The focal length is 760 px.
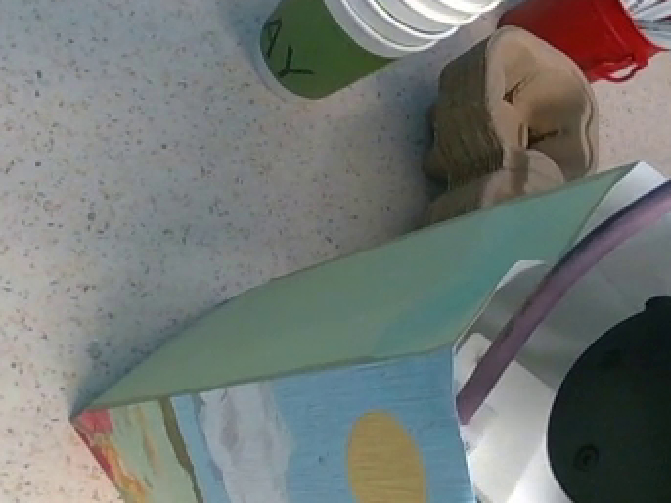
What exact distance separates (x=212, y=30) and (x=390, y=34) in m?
0.13

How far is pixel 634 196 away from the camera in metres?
0.21

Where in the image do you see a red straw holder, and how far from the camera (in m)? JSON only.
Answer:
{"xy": [581, 22], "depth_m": 0.580}

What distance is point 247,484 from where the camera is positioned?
24.8 cm

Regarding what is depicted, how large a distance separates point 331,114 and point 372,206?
0.228 ft

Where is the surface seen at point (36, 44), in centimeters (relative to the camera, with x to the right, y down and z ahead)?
(-16.7, -11.6, 41.1)

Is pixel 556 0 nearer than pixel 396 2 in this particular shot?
No

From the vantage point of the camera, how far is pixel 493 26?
25.53 inches

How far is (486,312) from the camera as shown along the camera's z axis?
0.637 feet

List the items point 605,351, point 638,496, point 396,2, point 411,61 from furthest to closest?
point 411,61, point 396,2, point 605,351, point 638,496

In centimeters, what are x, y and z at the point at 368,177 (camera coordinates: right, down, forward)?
(2.3, -5.2, 52.6)

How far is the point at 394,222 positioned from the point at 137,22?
0.706ft

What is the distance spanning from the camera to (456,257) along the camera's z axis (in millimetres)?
224

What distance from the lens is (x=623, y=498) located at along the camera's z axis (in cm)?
16.9

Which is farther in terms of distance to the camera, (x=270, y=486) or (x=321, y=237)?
(x=321, y=237)

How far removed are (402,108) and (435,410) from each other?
0.42 metres

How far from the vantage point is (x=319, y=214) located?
49.6cm

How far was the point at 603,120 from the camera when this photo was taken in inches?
27.83
